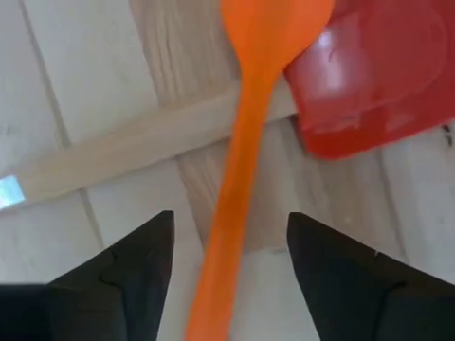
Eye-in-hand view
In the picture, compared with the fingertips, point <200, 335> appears lower.
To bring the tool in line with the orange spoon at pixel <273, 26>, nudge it right.
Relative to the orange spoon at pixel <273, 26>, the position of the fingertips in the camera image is lower.
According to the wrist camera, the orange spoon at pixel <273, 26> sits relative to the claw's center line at 0.065 m up.
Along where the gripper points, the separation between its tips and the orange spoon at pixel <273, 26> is 0.015 m.
